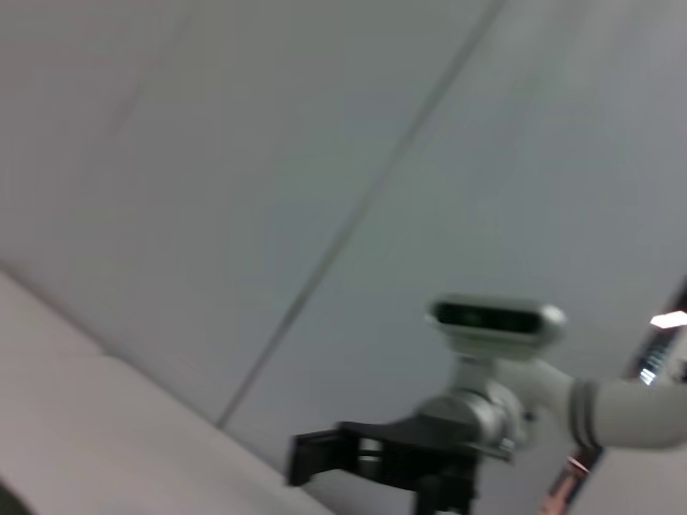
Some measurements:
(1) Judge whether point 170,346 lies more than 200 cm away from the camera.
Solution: No.
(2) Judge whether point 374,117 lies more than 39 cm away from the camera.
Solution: Yes.
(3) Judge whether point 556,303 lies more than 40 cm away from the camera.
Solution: Yes.
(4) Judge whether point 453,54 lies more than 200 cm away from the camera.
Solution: No.
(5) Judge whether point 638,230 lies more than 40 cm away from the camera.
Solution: Yes.
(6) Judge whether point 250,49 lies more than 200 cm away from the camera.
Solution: No.
